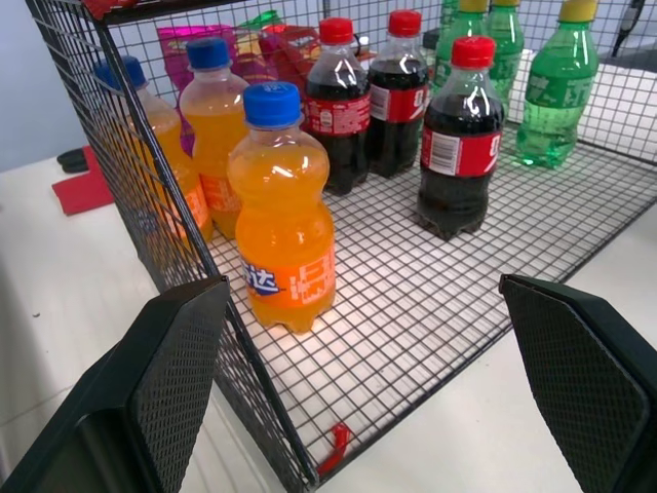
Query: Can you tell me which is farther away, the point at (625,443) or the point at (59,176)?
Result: point at (59,176)
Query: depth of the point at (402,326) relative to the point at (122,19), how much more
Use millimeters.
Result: 147
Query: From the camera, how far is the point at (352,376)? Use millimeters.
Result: 244
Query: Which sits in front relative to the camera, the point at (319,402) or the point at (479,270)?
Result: point at (319,402)
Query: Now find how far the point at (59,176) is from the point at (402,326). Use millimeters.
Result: 435
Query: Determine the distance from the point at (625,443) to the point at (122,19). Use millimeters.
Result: 162
